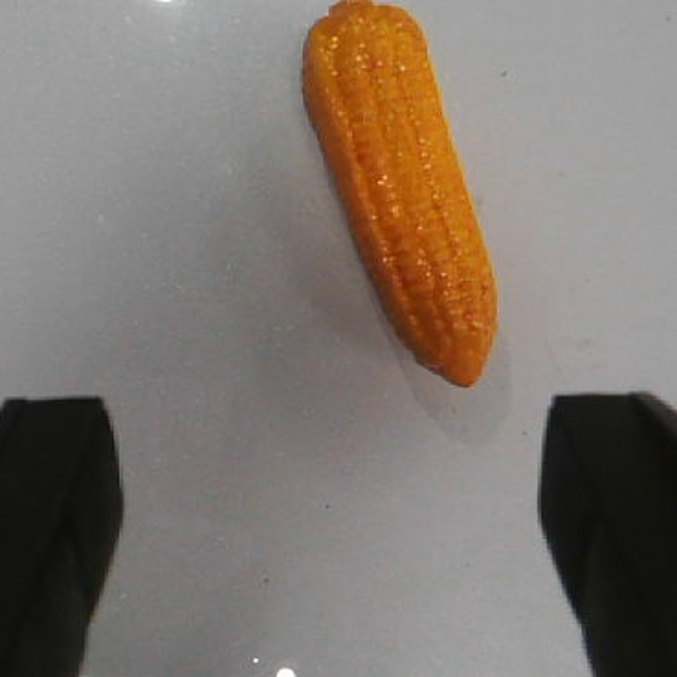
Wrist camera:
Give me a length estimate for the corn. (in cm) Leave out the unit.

13.6

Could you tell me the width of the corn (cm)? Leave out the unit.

4.1

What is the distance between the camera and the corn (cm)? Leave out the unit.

29.3

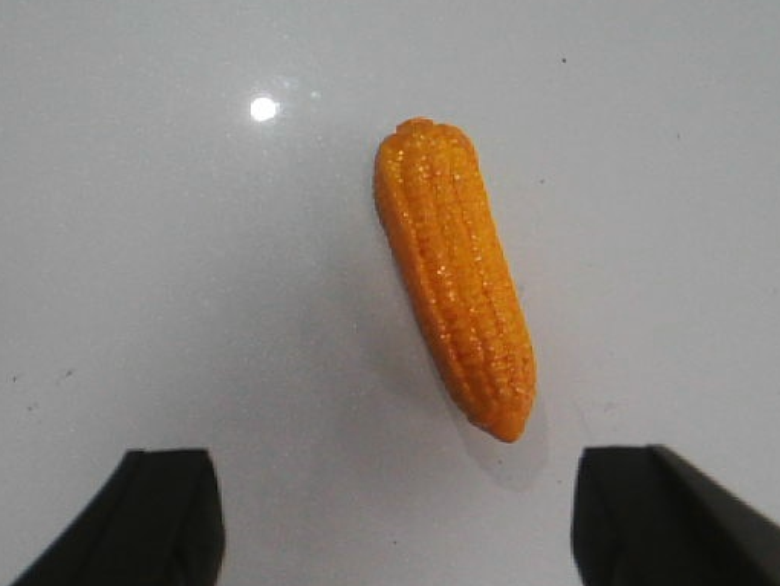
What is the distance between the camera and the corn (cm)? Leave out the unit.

29.3

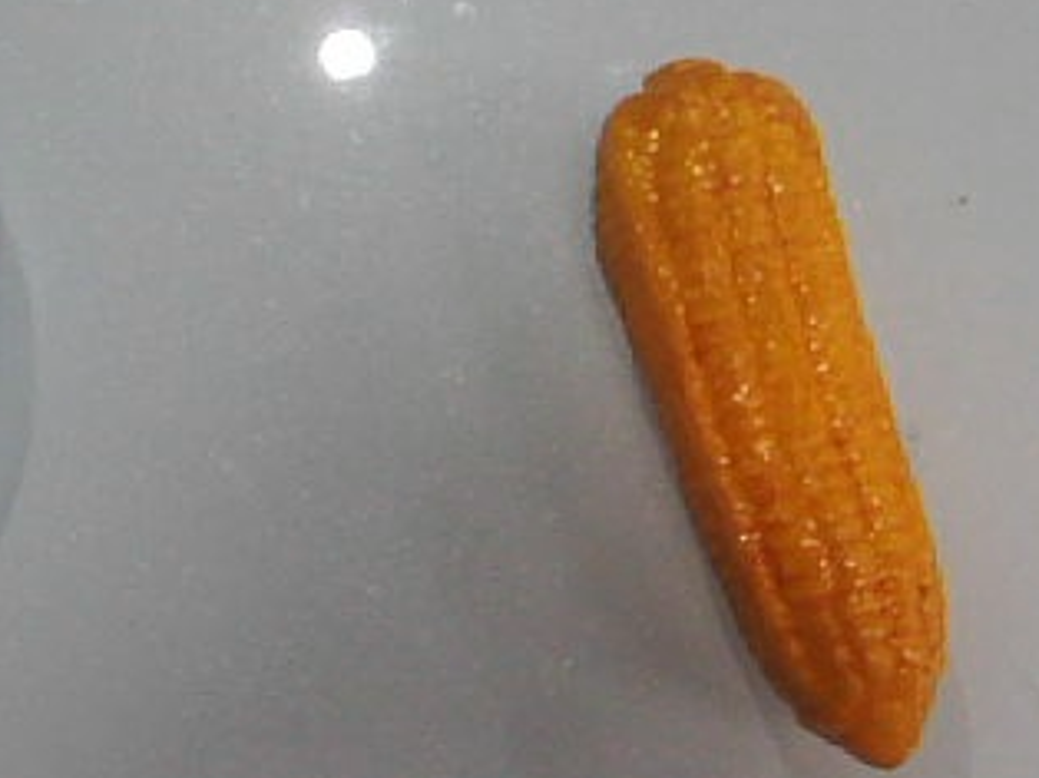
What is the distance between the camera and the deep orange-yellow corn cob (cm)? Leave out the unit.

29.0

